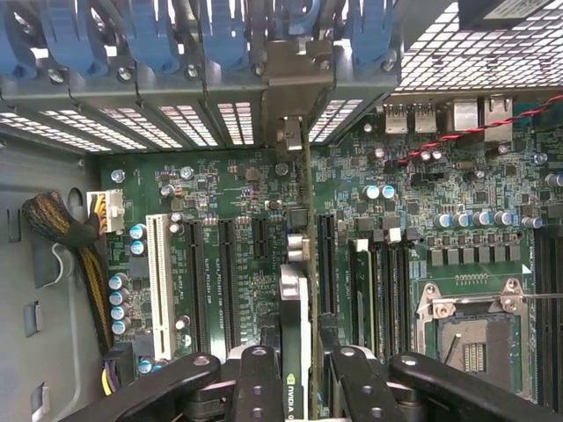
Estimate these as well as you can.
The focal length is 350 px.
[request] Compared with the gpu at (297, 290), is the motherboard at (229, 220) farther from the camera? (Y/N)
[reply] Y.
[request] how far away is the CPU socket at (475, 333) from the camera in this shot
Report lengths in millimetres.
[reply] The camera is 225 millimetres from the CPU socket at (475, 333).
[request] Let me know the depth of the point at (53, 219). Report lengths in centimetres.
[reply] Looks like 14.4 centimetres.
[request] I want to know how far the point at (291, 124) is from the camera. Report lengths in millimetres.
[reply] 136 millimetres.
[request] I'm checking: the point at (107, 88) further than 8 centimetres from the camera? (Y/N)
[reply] Y.
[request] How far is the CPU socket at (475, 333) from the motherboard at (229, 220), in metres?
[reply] Around 0.176 metres, point to point.
